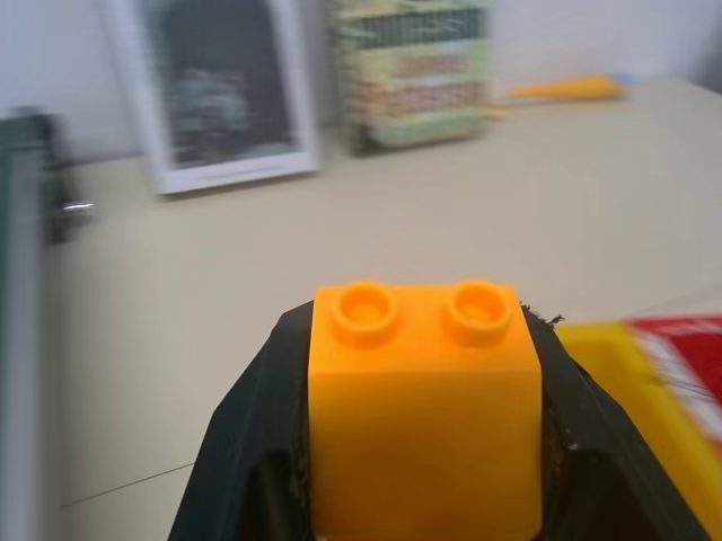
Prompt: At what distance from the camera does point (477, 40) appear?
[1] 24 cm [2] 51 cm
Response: [2]

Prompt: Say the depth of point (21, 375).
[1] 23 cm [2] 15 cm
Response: [1]

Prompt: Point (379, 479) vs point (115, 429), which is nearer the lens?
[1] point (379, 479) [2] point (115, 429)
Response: [1]

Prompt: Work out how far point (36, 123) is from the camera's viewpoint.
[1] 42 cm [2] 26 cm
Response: [1]

